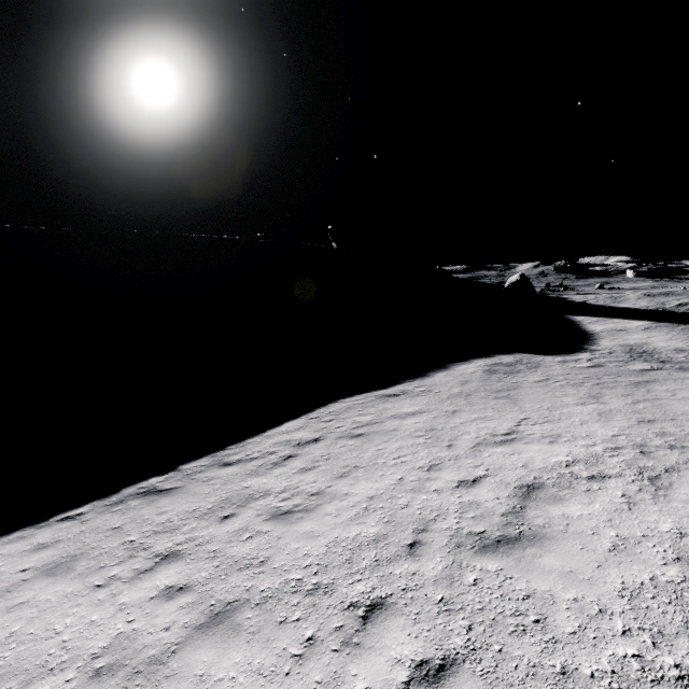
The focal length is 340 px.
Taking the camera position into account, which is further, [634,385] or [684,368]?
[684,368]

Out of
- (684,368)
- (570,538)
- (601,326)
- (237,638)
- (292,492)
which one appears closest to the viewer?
(237,638)

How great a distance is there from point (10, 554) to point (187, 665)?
5.89 m

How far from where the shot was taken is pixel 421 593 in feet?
15.6

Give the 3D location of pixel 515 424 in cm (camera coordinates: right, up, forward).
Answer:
(508, -239, 1027)

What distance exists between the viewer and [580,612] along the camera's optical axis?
411 cm

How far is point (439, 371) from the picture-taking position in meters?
18.1

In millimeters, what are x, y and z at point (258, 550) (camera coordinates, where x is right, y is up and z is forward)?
(-1548, -3729, 6230)

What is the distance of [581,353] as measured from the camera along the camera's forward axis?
20.3m

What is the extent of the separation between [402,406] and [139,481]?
29.1 feet

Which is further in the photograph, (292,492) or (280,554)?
(292,492)

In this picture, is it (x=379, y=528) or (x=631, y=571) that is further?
(x=379, y=528)

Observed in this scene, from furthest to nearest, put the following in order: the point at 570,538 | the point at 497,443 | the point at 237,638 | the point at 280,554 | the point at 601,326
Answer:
1. the point at 601,326
2. the point at 497,443
3. the point at 280,554
4. the point at 570,538
5. the point at 237,638

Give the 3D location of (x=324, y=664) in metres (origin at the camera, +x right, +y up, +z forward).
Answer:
(-0.23, -3.70, 3.98)

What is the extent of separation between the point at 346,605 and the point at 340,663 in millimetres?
797

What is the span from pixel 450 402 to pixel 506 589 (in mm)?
8635

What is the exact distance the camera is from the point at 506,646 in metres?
3.85

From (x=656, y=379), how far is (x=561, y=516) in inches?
459

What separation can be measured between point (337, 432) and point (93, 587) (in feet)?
23.0

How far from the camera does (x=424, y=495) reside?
716 centimetres

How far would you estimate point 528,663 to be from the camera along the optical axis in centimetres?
363

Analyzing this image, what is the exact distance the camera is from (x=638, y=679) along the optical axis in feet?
10.9

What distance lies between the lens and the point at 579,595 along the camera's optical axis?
433 cm
